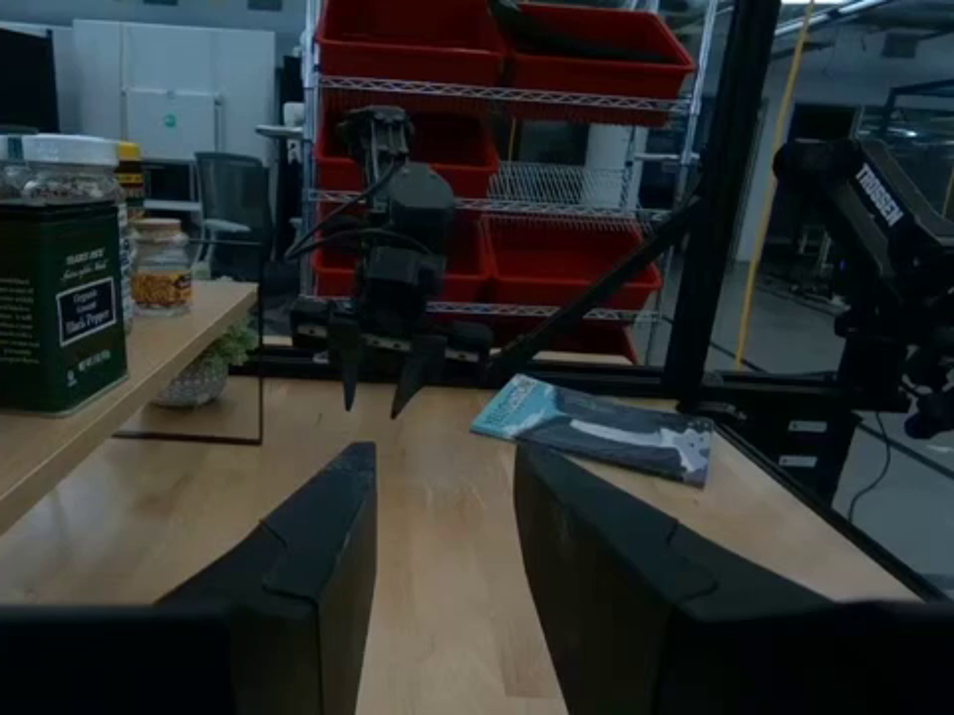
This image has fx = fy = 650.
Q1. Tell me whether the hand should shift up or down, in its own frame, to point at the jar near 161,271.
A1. Down.

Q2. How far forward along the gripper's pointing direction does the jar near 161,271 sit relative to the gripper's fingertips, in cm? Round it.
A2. 30 cm.

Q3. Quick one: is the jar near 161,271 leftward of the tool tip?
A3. Yes.

